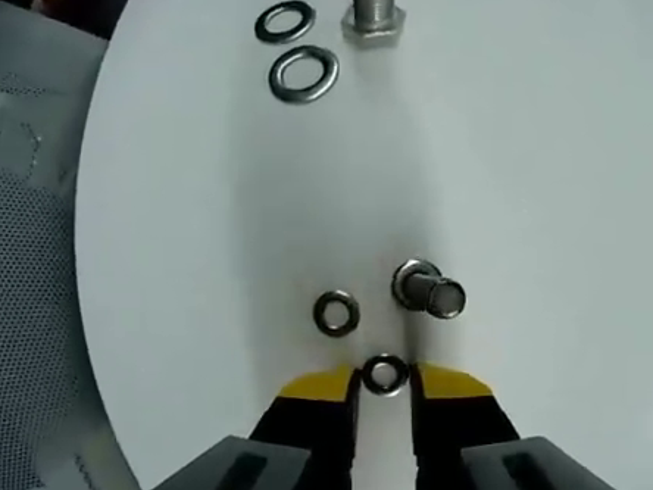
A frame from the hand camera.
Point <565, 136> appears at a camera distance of 4.6 inches.
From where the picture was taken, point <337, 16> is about 5.6 inches away.
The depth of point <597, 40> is 4.5 inches.
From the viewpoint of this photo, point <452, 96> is 5.0 inches away.
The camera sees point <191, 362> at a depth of 5.4 inches.
